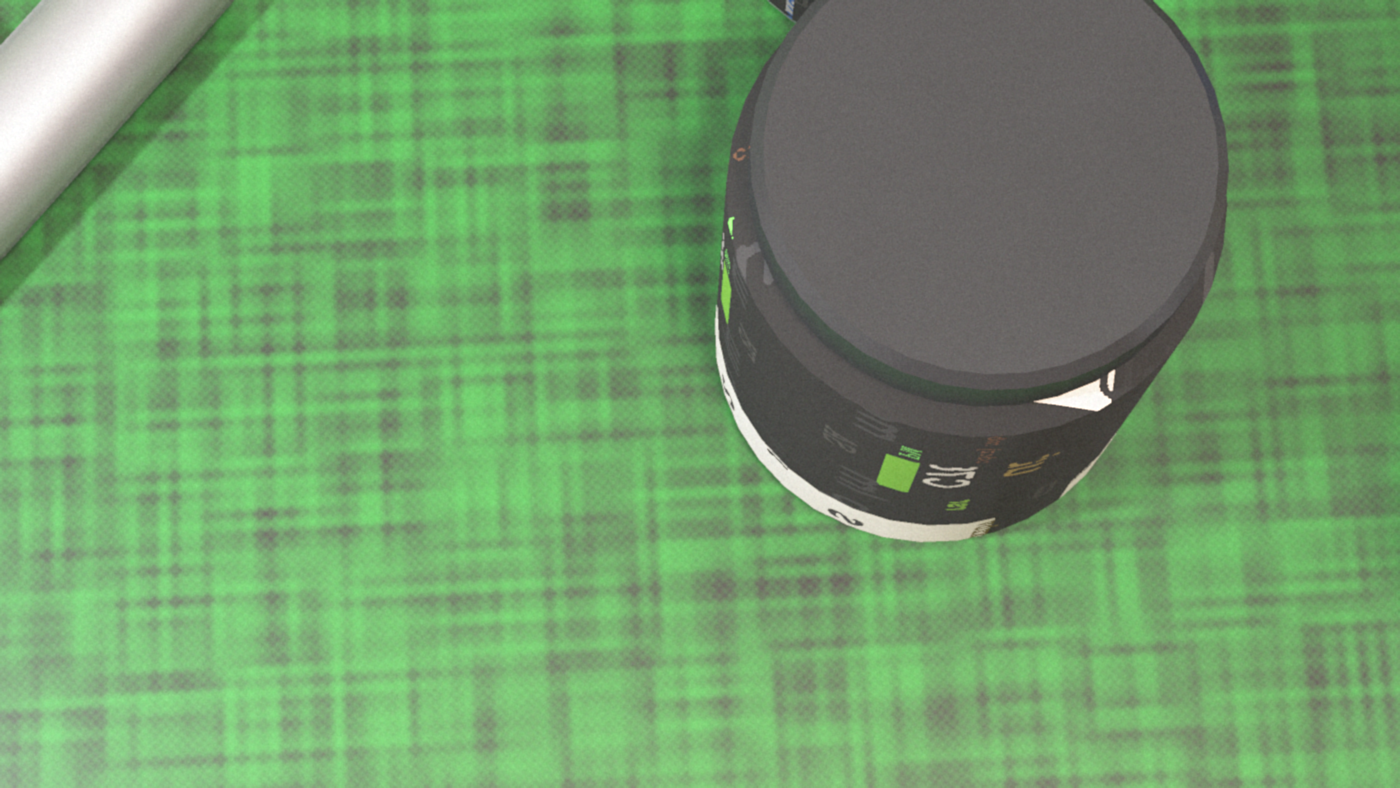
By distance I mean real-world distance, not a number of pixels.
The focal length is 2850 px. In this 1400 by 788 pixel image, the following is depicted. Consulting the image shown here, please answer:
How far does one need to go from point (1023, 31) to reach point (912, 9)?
0.058 feet

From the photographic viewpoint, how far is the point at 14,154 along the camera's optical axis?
534 mm

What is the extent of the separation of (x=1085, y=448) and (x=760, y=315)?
0.226ft

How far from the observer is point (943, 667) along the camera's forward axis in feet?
1.768

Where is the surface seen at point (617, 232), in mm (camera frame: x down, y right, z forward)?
(-32, -16, 558)

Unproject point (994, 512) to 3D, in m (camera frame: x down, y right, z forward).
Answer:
(0.021, 0.053, 0.517)

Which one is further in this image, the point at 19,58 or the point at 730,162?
the point at 19,58

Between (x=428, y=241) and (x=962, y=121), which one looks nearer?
(x=962, y=121)

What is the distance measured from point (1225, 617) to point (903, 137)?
14.6 cm

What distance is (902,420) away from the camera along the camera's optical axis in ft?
1.481

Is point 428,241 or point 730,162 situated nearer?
point 730,162

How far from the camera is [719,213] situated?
1.835ft

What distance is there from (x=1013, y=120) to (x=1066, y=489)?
0.364 feet

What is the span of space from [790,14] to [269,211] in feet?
0.359

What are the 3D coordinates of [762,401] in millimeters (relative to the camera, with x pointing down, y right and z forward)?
(1, 11, 502)

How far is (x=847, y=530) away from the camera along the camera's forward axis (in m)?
0.545

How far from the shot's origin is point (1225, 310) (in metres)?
0.556

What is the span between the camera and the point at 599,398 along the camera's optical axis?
550 mm

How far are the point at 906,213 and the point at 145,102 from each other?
19.0 centimetres

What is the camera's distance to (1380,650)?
0.541 metres

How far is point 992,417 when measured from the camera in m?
0.450
